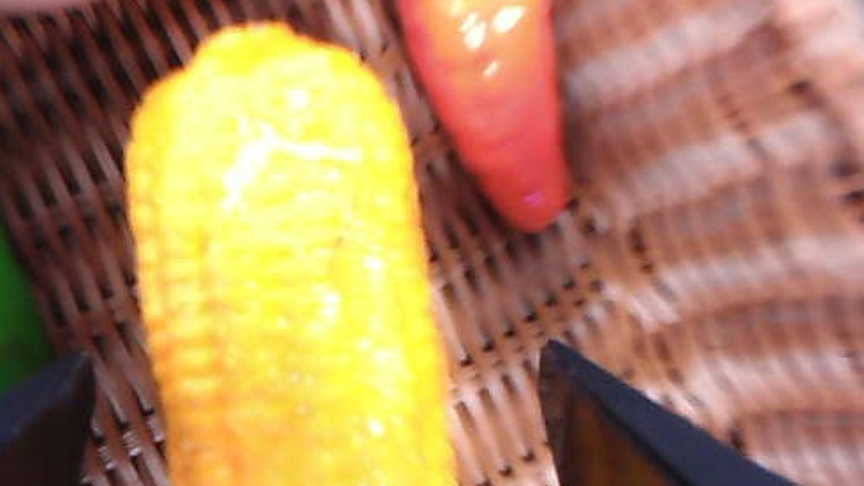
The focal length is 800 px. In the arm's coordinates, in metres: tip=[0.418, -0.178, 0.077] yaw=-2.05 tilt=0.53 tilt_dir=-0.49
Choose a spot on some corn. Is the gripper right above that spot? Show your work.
Corn: at (289, 335)
Going straight down, the gripper lands at: (325, 367)
Error right in the picture ≈ -0.005 m
Error up in the picture ≈ 0.005 m
Picture right, in the arm's axes = (cos(yaw), sin(yaw)) = (cos(-2.05), sin(-2.05)) = (-0.461, -0.887)
Picture up, in the arm's axes = (-sin(yaw), cos(yaw)) = (0.887, -0.461)
Move = error right × picture right + error up × picture up = -0.005 × (-0.461, -0.887) + 0.005 × (0.887, -0.461) = (0.007, 0.002) m
Target = tip + move = (0.418, -0.178) + (0.007, 0.002) = (0.425, -0.176) m
Distance to move = √(0.007² + 0.002²) = 0.007 m
Lined up (within 0.02 m)? 0.007 < 0.02, so yes
